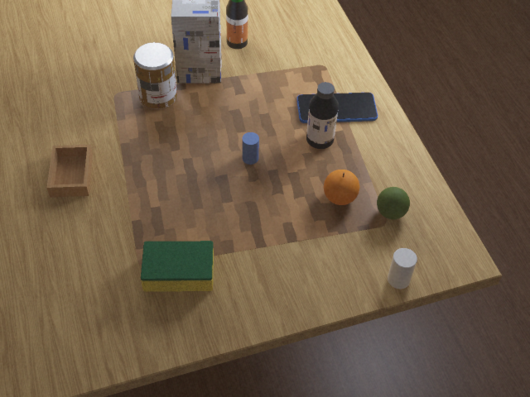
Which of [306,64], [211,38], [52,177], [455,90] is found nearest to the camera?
[52,177]

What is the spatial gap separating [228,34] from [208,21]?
0.17 metres

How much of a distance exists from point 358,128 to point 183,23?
1.256 feet

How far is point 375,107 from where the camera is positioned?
150.8 centimetres

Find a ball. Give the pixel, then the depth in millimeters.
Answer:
[392, 203], 1310 millimeters

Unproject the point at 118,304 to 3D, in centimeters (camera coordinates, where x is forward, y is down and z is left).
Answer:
(123.6, 17.0, 23.3)

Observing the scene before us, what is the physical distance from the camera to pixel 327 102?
1366mm

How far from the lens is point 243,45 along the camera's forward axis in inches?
63.52

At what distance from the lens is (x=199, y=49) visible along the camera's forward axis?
147.8 centimetres

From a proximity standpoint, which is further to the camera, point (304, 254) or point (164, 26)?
point (164, 26)

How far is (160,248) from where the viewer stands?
1255 mm

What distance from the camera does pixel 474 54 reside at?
2526 millimetres

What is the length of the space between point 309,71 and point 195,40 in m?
0.25

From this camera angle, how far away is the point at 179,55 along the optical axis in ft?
4.89

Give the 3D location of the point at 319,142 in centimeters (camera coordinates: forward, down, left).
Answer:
(143.4, -10.3, -10.0)

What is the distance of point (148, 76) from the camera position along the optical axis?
1.43 m

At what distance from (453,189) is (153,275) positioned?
1193 millimetres

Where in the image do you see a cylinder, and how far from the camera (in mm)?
[250,148], 1386 mm
